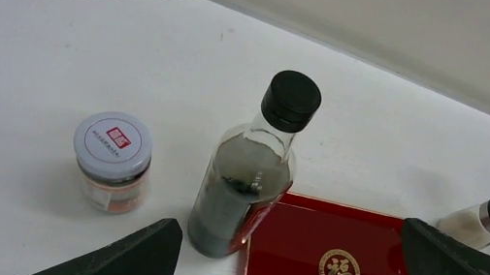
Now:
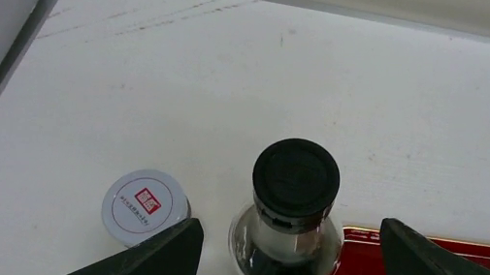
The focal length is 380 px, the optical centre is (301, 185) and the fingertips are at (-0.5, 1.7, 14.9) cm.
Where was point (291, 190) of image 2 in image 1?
[293, 100]
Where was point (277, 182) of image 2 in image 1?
[284, 94]
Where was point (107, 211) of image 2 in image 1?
[79, 141]
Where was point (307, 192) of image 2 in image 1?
[306, 102]
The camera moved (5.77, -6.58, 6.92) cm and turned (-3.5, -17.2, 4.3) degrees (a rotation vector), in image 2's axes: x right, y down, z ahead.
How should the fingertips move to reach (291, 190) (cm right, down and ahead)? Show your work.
Match in image 1: (293, 100)
Lens distortion: small
Corrected for the turn = (293, 100) rotated by (3.5, 17.2, -4.3) degrees = (403, 68)
Shift in y = 68 - 190 = -122 px
Pixels from centre = 68 - 185 = -117 px
Depth = (focal length × move down - pixels from centre × move ahead) / shift = (380 × (-6.58) - (-117) × 6.92) / (-122) = (-2500.4 - (-809.64)) / (-122) = -1690.76 / (-122) = 13.9 cm
Right of the camera = (x - centre x) × depth / focal length = (291 - 301) × 13.9 / 380 = -0.4 cm
Down from the camera = (y - centre y) × depth / focal length = (190 - 185) × 13.9 / 380 = 0.2 cm
Offset = (right, down, depth) - fingertips = (-0.4, 0.2, 13.9) - (-0.5, 1.7, 14.9) = (0.1, -1.5, -1.0) cm
Between the fingers? maybe
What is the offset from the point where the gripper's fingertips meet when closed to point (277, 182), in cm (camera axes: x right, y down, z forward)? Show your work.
Match in image 1: (284, 94)
Lens distortion: small
Corrected for the turn = (284, 94) rotated by (3.5, 17.2, -4.3) degrees = (393, 63)
Shift in y = 63 - 182 = -119 px
Pixels from centre = 63 - 185 = -122 px
Depth = (focal length × move down - pixels from centre × move ahead) / shift = (380 × (-6.58) - (-122) × 6.92) / (-119) = (-2500.4 - (-844.24)) / (-119) = -1656.16 / (-119) = 13.9 cm
Right of the camera = (x - centre x) × depth / focal length = (277 - 301) × 13.9 / 380 = -0.9 cm
Down from the camera = (y - centre y) × depth / focal length = (182 - 185) × 13.9 / 380 = -0.1 cm
Offset = (right, down, depth) - fingertips = (-0.9, -0.1, 13.9) - (-0.5, 1.7, 14.9) = (-0.4, -1.8, -1.0) cm
Between the fingers? no
